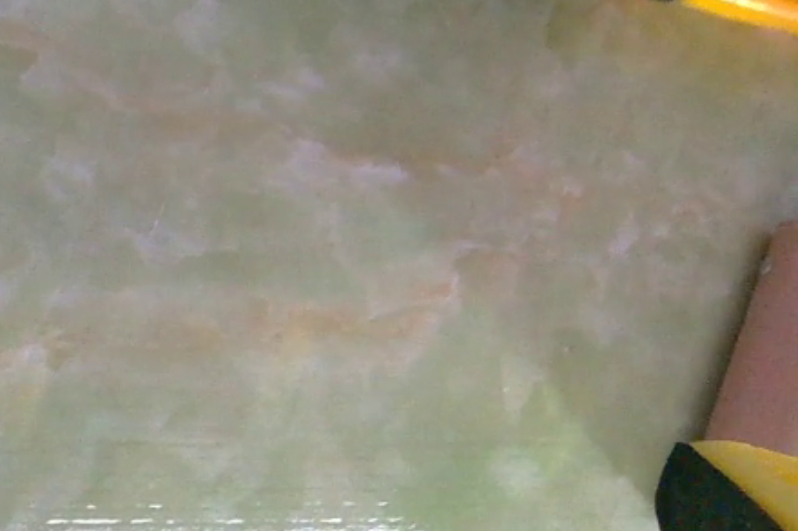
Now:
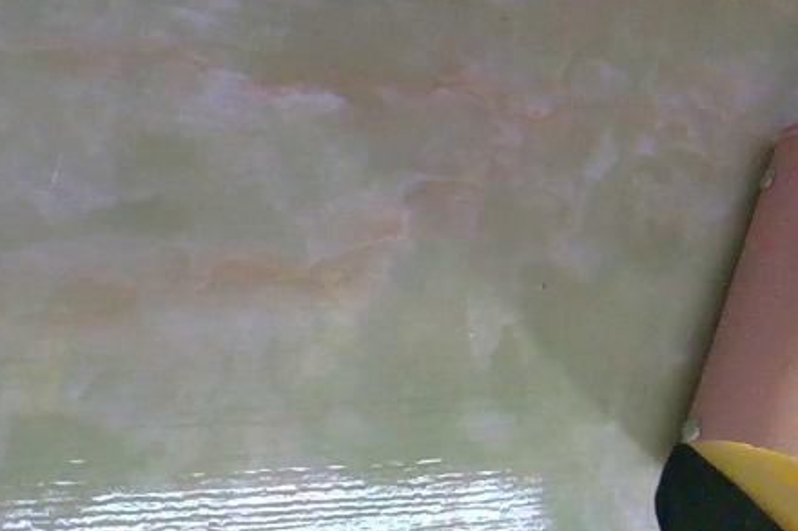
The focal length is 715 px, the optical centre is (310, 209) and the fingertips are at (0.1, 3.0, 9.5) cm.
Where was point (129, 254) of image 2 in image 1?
[214, 299]
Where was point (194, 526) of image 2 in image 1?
out of view
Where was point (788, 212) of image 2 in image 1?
[782, 296]
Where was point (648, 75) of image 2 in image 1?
[666, 167]
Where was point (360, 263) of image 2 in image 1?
[412, 319]
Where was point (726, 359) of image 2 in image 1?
[725, 426]
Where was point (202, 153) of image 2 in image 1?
[283, 212]
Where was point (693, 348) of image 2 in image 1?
[696, 414]
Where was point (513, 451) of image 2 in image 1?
[536, 498]
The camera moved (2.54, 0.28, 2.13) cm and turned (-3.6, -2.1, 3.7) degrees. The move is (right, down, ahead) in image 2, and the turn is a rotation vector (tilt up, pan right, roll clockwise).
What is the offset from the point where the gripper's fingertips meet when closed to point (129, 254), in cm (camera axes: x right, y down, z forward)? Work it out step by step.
Match in image 1: (214, 299)
Lens distortion: small
With the camera's turn undone = (214, 299) rotated by (3.6, 2.1, -3.7) degrees = (246, 259)
Disparity in x = 246 - 129 = 117 px
Pixels from centre = 246 - 310 = -64 px
Depth = (focal length × move right - pixels from centre × move ahead) / disparity = (715 × 2.54 - (-64) × 2.13) / 117 = (1816.1 - (-136.32)) / 117 = 1952.42 / 117 = 16.7 cm
Right of the camera = (x - centre x) × depth / focal length = (129 - 310) × 16.7 / 715 = -4.2 cm
Down from the camera = (y - centre y) × depth / focal length = (254 - 209) × 16.7 / 715 = 1.1 cm
Offset = (right, down, depth) - fingertips = (-4.2, 1.1, 16.7) - (0.1, 3.0, 9.5) = (-4.3, -1.9, 7.2) cm
If I closed now, would that point be between the fingertips? no
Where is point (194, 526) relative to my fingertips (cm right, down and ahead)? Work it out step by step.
Match in image 1: out of view, so can't triangulate
Depth by eye ≈ 17.1 cm
Right of the camera = (x - centre x) × depth / focal length = (194 - 310) × 17.1 / 715 = -2.8 cm
Down from the camera = (y - centre y) × depth / focal length = (526 - 209) × 17.1 / 715 = 7.6 cm
Offset = (right, down, depth) - fingertips = (-2.8, 7.6, 17.1) - (0.1, 3.0, 9.5) = (-2.9, 4.6, 7.6) cm
If I closed now, would that point be between the fingertips? no
